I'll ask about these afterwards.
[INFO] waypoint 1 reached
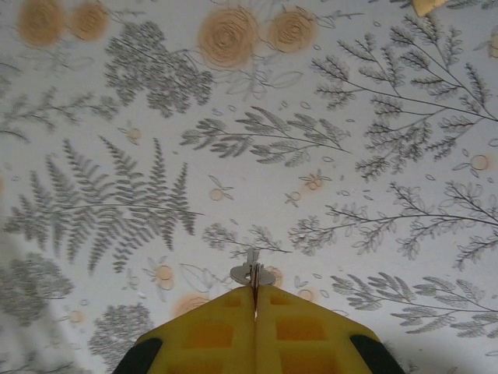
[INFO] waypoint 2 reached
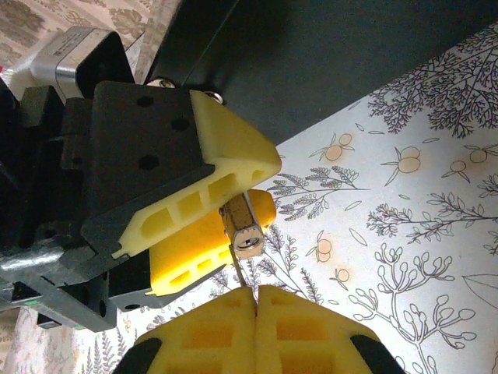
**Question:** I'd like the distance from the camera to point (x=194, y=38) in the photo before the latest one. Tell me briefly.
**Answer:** I'd estimate 20.5 centimetres.

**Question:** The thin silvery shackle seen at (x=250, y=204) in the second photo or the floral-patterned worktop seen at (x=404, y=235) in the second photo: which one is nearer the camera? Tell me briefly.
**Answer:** Looks like the thin silvery shackle.

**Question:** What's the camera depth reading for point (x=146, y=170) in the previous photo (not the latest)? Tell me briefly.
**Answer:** It's about 21.3 centimetres away.

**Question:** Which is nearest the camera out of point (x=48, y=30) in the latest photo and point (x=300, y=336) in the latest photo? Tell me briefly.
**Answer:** Point (x=300, y=336) in the latest photo, by the look of it.

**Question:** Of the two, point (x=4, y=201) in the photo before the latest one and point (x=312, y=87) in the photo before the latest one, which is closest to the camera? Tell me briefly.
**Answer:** Point (x=312, y=87) in the photo before the latest one is closest.

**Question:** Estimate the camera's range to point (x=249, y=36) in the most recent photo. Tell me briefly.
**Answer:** Maybe 12.1 centimetres.

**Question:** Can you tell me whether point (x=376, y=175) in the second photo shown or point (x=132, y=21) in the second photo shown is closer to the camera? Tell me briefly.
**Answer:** I'd say point (x=376, y=175) in the second photo shown.

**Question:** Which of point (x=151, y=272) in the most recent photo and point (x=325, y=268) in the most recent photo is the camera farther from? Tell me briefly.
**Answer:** The more distant is point (x=325, y=268) in the most recent photo.

